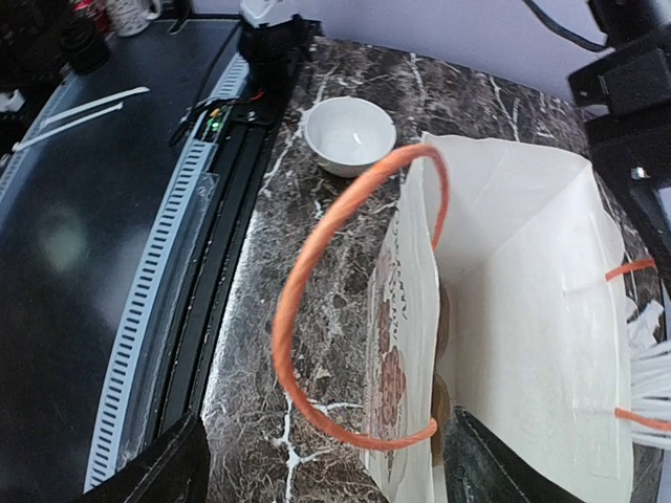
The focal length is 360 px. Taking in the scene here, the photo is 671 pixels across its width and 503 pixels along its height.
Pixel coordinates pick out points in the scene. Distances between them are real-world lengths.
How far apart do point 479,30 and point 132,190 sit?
2.220ft

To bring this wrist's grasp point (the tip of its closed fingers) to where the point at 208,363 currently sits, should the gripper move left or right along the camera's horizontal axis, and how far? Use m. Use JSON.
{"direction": "left", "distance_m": 0.133}

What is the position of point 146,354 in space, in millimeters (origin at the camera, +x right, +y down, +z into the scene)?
(-210, 119, 373)

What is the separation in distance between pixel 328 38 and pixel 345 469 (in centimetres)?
69.7

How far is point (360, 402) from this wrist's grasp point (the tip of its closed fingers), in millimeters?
303

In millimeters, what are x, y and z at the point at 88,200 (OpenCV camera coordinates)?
(-347, -76, 444)

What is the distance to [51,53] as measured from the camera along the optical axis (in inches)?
21.22

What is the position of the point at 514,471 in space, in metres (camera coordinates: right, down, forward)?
(0.039, 0.046, 0.059)

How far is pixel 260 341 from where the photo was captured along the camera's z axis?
15.44 inches

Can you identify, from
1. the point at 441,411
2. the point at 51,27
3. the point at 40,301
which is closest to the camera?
the point at 441,411

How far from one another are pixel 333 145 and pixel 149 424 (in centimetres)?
42.4

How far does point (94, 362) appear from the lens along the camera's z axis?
0.36 m

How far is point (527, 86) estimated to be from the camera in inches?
25.35

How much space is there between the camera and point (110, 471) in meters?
0.31

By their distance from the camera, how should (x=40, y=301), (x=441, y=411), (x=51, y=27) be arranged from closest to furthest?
(x=441, y=411), (x=40, y=301), (x=51, y=27)

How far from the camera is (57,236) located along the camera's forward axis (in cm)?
42.0

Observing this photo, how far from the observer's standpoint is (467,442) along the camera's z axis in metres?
0.07

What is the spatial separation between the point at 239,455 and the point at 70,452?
0.726ft

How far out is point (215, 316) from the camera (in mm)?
398

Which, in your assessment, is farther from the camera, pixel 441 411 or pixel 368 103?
pixel 368 103

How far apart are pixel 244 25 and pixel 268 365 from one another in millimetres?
428

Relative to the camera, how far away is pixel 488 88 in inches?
22.83

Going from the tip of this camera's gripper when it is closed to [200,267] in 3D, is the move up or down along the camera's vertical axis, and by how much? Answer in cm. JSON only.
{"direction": "up", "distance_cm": 3.3}

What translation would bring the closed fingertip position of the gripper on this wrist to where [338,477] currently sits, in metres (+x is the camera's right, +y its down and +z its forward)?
(0.013, 0.193, 0.245)

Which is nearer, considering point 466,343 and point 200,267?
point 466,343

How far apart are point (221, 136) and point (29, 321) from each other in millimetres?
386

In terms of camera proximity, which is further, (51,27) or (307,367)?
(51,27)
